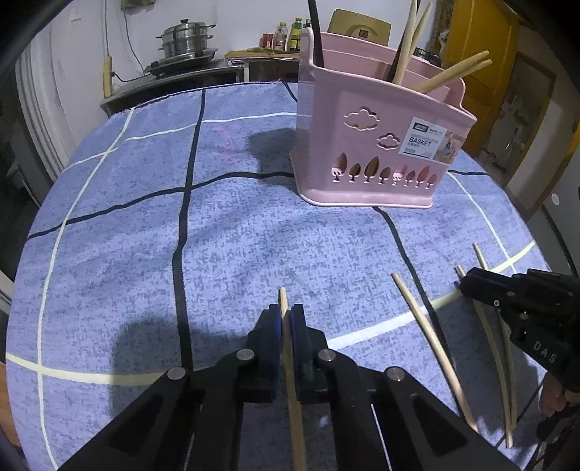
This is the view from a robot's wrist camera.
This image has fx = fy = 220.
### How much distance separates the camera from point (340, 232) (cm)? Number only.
16.3

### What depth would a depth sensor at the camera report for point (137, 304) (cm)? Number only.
11.8

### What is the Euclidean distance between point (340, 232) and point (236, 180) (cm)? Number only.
10.1

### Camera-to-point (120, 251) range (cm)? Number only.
13.8

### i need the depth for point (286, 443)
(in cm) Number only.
8.6

